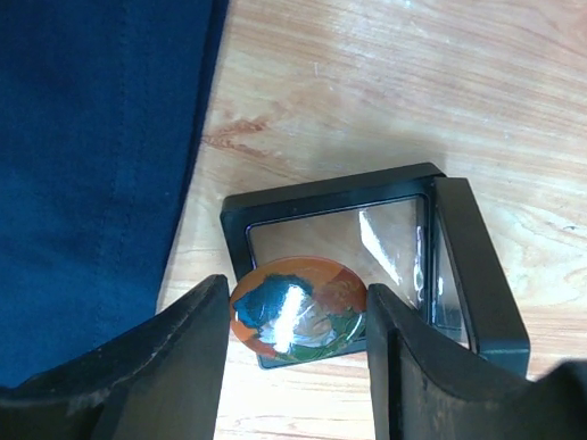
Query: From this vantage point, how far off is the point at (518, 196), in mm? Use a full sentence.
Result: Measured from the camera, the point at (518, 196) is 164 millimeters away.
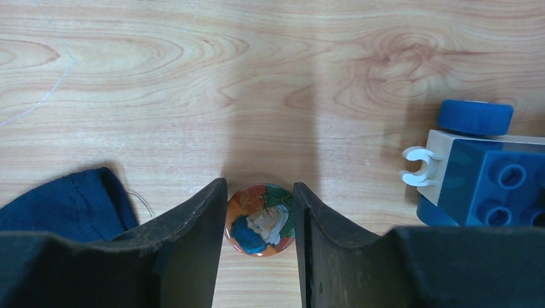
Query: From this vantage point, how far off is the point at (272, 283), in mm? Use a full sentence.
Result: Measured from the camera, the point at (272, 283) is 169 millimeters away.
